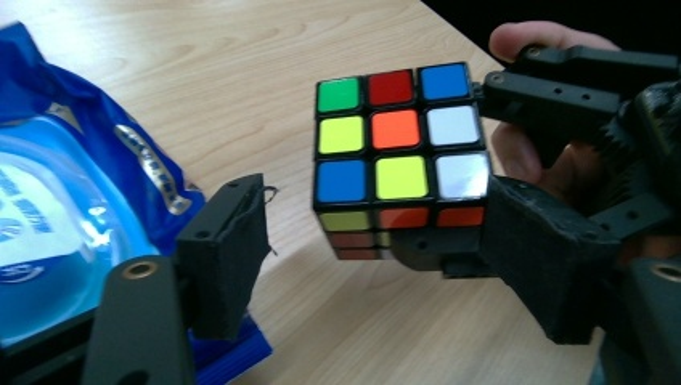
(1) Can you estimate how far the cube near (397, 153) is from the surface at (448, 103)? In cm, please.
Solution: 2.6 centimetres
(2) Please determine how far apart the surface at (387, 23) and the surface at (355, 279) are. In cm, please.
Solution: 31.6 centimetres
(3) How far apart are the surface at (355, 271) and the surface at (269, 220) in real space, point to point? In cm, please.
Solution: 5.9 centimetres
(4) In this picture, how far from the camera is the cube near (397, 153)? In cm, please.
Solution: 11.4 centimetres
